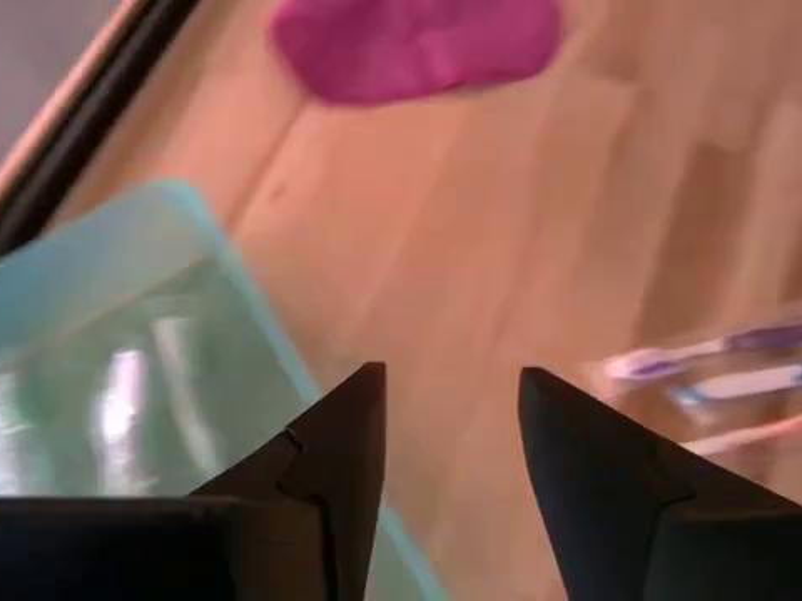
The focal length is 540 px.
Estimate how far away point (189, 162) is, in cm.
31.1
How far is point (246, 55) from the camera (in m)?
0.334
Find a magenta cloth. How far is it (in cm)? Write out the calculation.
Position in the image: (375, 50)
Endpoints: (281, 51), (553, 51)
Size in pixels = 553 − 281 = 272 px
Real size ≈ 16.9 cm
Depth = focal length × real size / size in pixels = 540 × 16.9 / 272 = 33.6 cm
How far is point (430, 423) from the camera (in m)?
0.273
